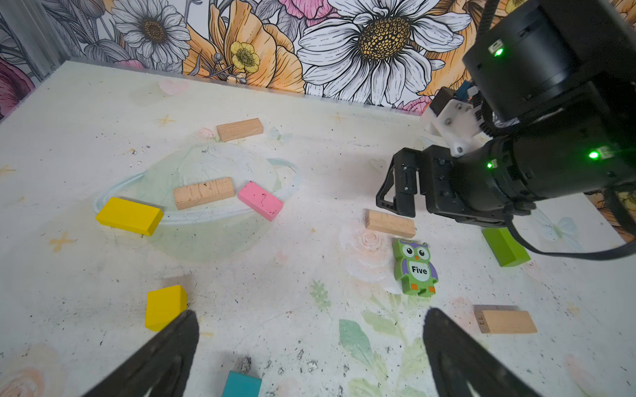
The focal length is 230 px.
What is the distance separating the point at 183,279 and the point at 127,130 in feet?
0.841

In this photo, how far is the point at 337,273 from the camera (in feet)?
1.027

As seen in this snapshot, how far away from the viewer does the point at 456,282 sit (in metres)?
0.348

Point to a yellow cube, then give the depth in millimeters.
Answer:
[165, 306], 223 millimeters

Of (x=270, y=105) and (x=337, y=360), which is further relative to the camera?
(x=270, y=105)

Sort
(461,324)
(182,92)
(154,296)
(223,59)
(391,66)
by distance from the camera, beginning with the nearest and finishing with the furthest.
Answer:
(154,296) < (461,324) < (182,92) < (223,59) < (391,66)

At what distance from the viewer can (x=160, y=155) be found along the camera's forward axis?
0.348 metres

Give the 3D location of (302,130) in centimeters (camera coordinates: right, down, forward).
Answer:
(-3.2, -12.6, 45.4)

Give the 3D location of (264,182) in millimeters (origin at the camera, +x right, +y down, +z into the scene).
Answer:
(-85, -25, 367)

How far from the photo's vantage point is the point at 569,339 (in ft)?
1.119

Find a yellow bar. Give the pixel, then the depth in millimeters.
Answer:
[129,214], 275 millimeters

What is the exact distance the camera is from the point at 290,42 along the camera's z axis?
462mm

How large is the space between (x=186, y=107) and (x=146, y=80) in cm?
10.5

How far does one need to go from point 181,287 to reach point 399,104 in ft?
1.946

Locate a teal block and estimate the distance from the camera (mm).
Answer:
(240,388), 204 mm

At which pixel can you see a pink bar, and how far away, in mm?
[260,200], 329 mm

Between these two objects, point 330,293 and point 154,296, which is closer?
point 154,296

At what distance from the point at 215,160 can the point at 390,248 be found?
301 millimetres

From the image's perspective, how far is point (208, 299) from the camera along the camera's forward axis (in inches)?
10.32

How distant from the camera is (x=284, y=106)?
0.481 meters

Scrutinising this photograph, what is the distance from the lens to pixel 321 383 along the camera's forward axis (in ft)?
0.806

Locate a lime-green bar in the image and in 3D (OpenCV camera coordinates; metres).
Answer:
(504, 247), at (0.294, 0.071, 0.377)
